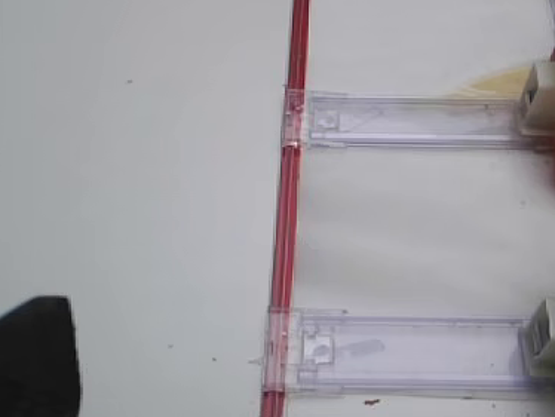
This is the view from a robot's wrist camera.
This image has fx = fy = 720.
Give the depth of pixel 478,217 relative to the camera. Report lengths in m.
0.373 m.
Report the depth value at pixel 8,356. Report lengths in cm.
10.2 cm.
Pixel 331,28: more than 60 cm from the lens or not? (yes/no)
No.
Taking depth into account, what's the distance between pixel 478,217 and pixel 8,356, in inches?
12.0 in.
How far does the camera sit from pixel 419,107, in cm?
41.2 cm.
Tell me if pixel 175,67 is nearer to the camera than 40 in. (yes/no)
Yes.
